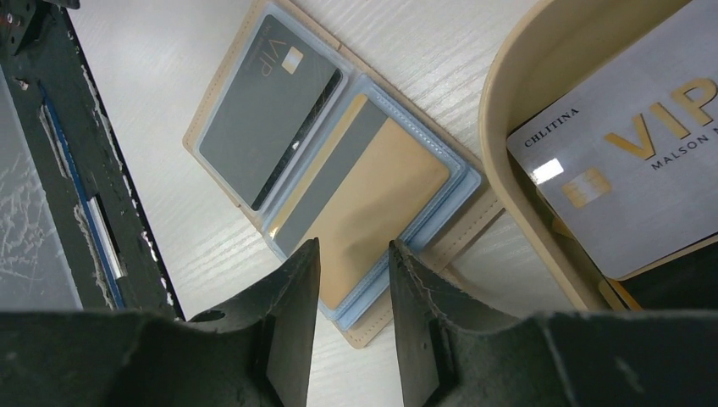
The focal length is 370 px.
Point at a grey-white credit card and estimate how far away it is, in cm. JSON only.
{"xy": [285, 82], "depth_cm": 17.8}
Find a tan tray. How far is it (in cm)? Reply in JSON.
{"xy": [571, 34], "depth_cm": 11.5}
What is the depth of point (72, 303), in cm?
31.4
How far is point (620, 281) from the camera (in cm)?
10.6
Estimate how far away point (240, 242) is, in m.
0.21
